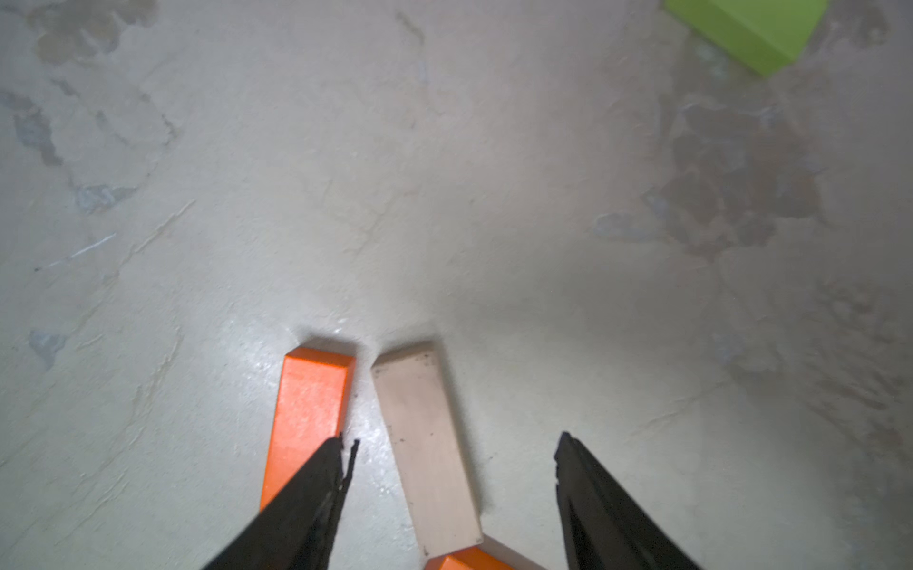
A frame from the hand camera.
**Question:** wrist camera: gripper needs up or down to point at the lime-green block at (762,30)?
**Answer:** up

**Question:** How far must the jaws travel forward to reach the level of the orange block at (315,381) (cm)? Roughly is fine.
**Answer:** 5

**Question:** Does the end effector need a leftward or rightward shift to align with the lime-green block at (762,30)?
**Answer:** right

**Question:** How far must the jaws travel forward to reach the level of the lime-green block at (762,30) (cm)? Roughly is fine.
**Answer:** 11

